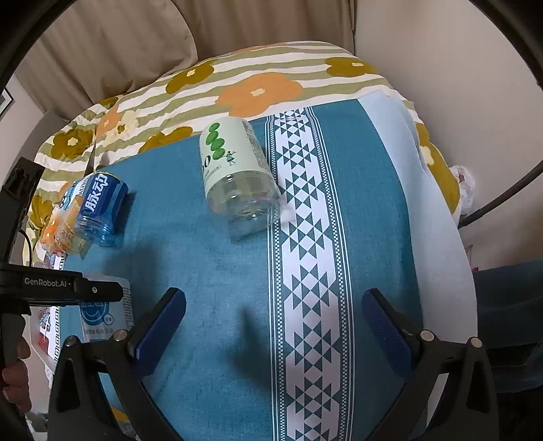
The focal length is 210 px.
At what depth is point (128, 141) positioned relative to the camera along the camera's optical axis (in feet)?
2.16

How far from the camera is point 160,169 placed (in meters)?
0.26

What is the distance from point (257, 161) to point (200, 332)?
0.16 metres

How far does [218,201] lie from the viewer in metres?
0.17

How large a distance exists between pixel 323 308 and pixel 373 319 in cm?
7.3

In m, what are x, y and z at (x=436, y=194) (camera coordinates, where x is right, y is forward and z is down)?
(0.125, 0.120, -0.028)

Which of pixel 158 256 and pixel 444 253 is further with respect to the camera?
pixel 158 256

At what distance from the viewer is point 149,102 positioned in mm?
734

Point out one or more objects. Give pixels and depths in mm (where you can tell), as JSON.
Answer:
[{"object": "flowered blanket", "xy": [238, 85], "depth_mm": 626}, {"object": "green-labelled clear cup", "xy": [238, 180]}, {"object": "blue cloth", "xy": [217, 271], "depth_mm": 190}, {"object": "patterned white band", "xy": [305, 237]}]

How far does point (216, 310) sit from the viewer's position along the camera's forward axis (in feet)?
0.57

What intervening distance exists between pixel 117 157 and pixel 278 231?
82.0cm

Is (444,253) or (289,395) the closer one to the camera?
(444,253)

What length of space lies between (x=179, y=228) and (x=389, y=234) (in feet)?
0.71

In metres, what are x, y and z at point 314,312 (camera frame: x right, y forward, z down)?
(0.035, 0.162, 0.068)

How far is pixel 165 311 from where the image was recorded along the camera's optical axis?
8.2 centimetres

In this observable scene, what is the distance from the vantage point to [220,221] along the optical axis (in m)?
0.21

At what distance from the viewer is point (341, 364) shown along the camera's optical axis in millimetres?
140

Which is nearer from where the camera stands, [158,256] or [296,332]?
[296,332]
